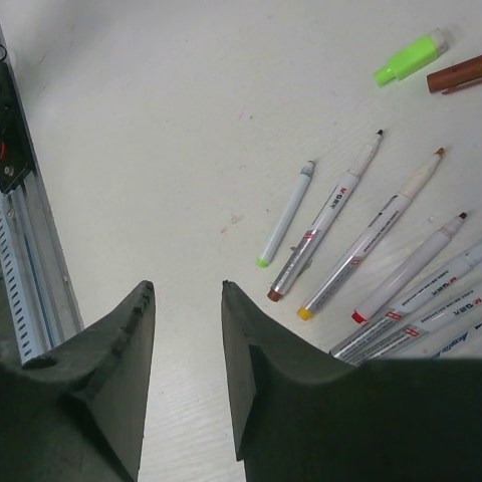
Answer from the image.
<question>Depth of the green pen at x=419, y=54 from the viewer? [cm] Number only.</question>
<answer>23.0</answer>
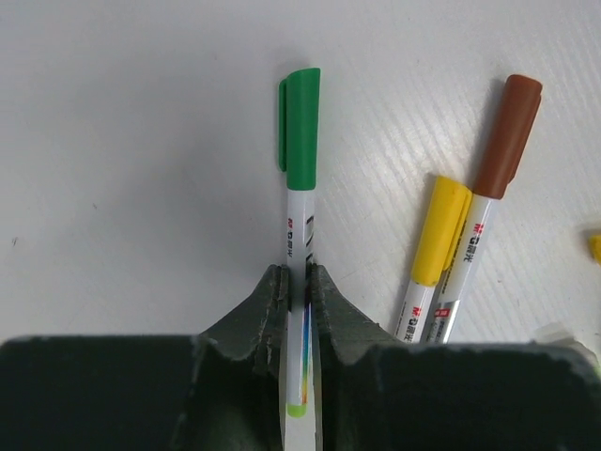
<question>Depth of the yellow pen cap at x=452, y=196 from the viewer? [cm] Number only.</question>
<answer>13.1</answer>
